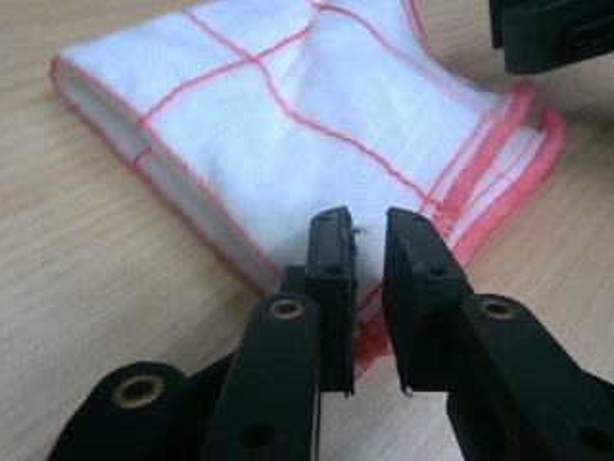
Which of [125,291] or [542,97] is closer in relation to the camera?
[125,291]

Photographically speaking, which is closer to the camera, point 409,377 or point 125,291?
point 409,377

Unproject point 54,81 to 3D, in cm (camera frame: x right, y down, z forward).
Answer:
(-8.2, -4.9, 14.0)

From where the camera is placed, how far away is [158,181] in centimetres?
13.1

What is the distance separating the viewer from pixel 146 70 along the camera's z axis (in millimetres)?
131

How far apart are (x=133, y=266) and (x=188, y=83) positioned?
57mm

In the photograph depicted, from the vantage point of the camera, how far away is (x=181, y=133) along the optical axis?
0.402 feet

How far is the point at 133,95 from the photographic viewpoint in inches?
4.95

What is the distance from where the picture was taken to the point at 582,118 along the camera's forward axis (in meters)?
0.212

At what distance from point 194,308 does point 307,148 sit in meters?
0.055

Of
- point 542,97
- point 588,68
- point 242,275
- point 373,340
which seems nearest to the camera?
point 373,340

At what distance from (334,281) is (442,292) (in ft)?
0.061

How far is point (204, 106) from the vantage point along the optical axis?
0.124 meters

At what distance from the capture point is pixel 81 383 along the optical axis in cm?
10.0

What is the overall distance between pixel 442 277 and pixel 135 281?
0.274 feet

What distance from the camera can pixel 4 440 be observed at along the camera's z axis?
0.300ft

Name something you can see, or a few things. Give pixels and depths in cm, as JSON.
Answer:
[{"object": "cloth", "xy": [306, 116], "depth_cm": 13.2}]

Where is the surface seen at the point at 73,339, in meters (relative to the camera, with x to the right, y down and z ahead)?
(-0.057, 0.027, 0.105)
